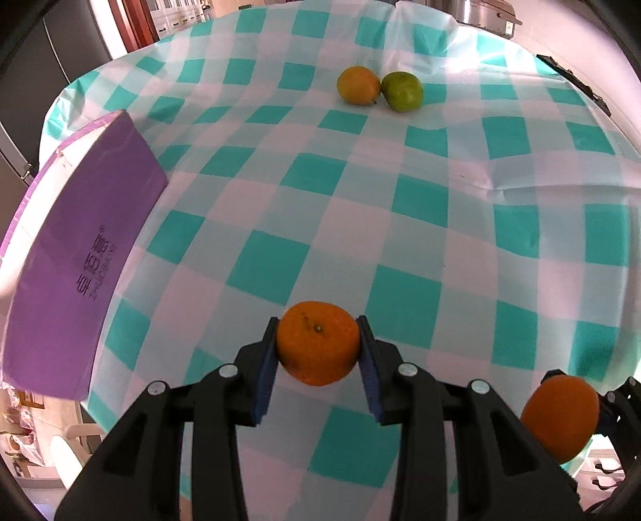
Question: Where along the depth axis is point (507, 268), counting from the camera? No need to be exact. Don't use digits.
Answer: Eighteen centimetres

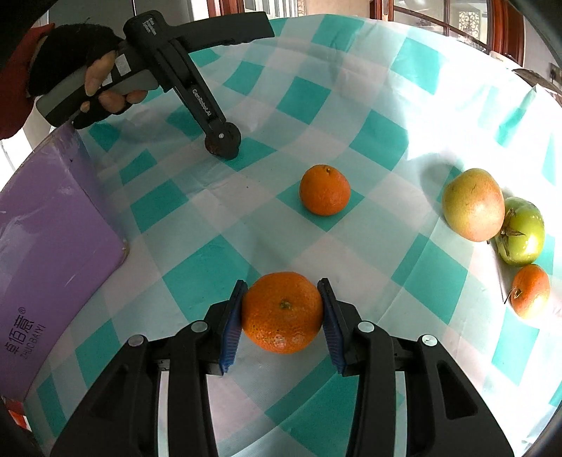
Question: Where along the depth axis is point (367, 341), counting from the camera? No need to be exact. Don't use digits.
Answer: Seven centimetres

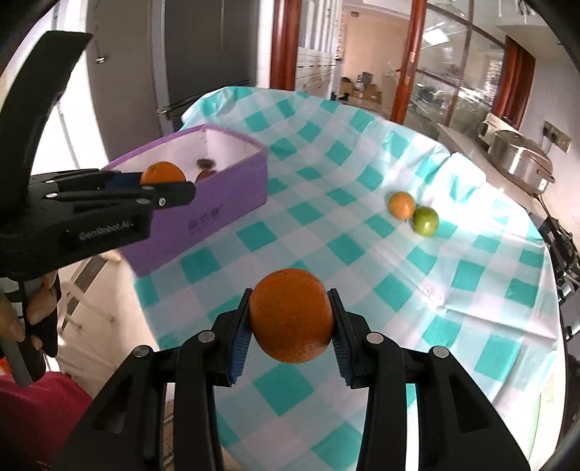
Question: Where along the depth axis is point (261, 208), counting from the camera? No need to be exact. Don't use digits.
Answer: Forty-four centimetres

